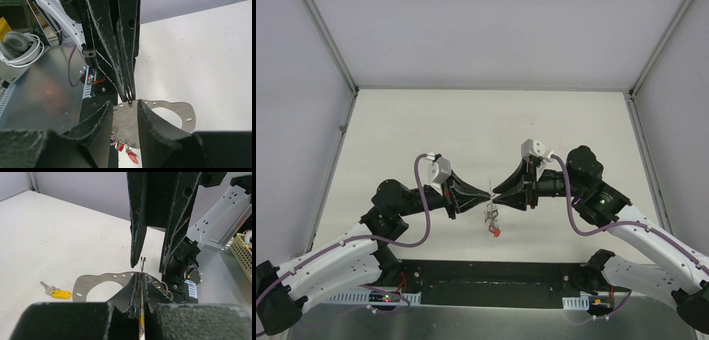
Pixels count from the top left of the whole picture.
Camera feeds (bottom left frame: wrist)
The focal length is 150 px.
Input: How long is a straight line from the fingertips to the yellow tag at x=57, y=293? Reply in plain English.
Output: Approximately 34 cm.
